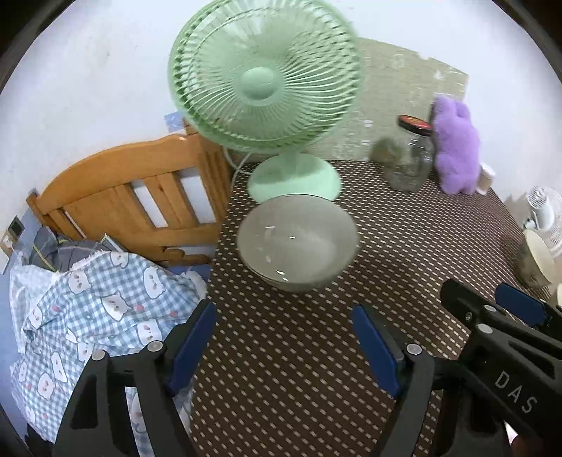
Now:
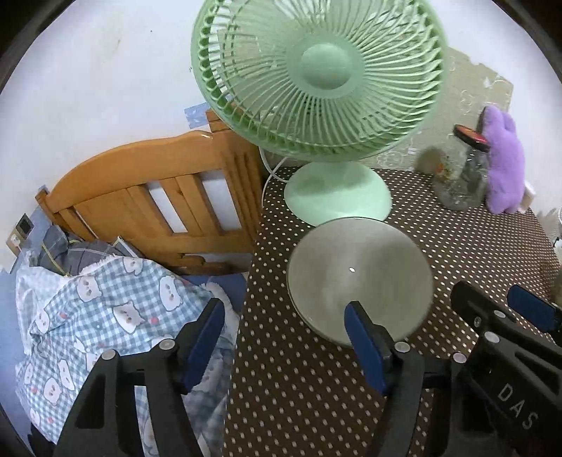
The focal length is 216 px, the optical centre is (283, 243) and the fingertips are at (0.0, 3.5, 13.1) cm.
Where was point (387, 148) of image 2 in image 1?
[320, 138]
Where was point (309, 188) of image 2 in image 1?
[268, 179]
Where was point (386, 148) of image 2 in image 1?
[318, 139]
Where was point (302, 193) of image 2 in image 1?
[263, 184]
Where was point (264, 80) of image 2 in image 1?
[219, 96]
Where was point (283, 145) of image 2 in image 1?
[237, 142]
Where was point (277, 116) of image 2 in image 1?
[229, 121]
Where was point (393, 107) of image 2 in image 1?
[317, 105]
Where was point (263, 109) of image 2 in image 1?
[219, 117]
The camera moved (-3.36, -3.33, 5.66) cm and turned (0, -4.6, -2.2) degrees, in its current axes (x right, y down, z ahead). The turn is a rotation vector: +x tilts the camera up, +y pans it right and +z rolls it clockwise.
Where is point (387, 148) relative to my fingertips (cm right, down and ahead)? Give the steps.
Same point in image 1: (320, 138)
Lens distortion: too large to triangulate
Estimated depth ≈ 18.2 cm
Right of the camera ≈ 10.5 cm
Down from the camera ≈ -9.6 cm
Offset = (right, down, depth) − fingertips = (10.5, -9.6, 18.2) − (0.0, 3.5, 13.1) = (10.5, -13.1, 5.1) cm
Between the fingers? no
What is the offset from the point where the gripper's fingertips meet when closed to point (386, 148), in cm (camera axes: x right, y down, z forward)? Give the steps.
Same point in image 1: (318, 139)
Lens distortion: too large to triangulate
Estimated depth ≈ 18.3 cm
Right of the camera ≈ 10.3 cm
Down from the camera ≈ -9.5 cm
Offset = (right, down, depth) − fingertips = (10.3, -9.5, 18.3) − (0.0, 3.5, 13.1) = (10.3, -13.0, 5.2) cm
Between the fingers? no
